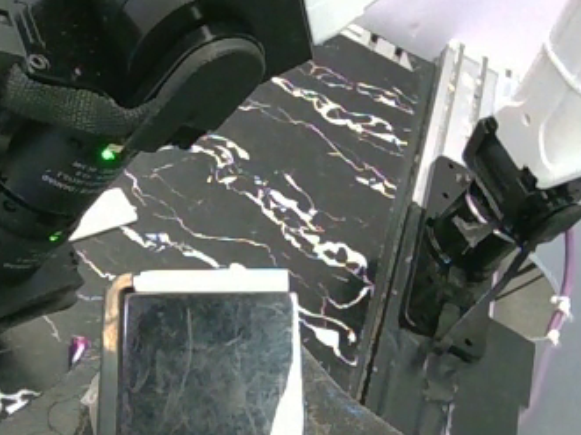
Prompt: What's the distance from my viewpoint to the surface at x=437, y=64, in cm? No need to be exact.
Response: 84

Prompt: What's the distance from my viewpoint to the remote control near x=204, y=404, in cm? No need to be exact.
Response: 8

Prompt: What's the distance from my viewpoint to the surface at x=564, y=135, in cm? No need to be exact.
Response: 49

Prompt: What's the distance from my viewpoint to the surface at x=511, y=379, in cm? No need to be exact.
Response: 59

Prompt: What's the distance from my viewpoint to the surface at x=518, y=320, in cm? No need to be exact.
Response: 63

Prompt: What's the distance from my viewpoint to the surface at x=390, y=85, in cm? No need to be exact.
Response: 76

